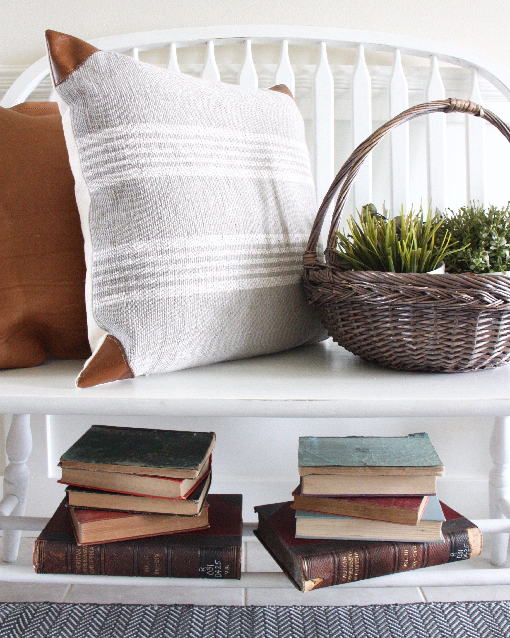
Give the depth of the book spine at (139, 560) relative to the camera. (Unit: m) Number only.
0.937
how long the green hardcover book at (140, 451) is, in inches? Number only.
7.4
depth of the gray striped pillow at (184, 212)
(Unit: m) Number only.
0.888
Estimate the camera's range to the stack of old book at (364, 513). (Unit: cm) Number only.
94.6
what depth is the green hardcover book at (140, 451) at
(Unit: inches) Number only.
38.4
